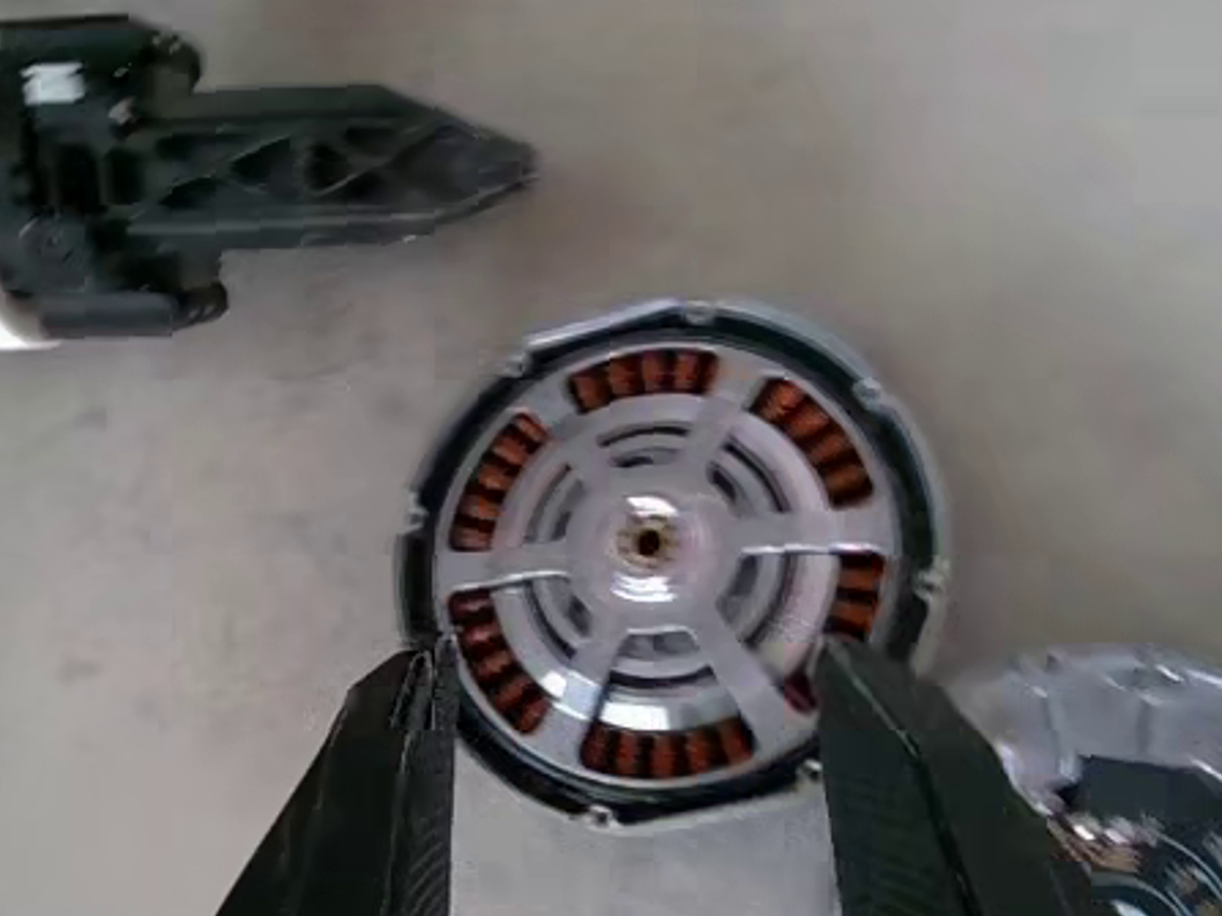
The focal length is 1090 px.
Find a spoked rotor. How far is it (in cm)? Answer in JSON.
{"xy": [662, 556], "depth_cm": 18.0}
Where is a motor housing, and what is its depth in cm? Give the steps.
Position in the image: (657, 370)
Edges: (479, 758), (851, 360)
Apparent size = √((851 - 479)² + (758 - 360)²) = 545 px
Real size ≈ 9.0 cm
Distance from the camera = focal length × real size / apparent size = 1090 × 9.0 / 545 = 18.0 cm
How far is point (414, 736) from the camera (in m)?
0.083
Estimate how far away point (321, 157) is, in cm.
20.0
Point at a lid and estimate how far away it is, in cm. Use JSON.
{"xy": [1182, 868], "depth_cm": 14.9}
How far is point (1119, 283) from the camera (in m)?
0.197
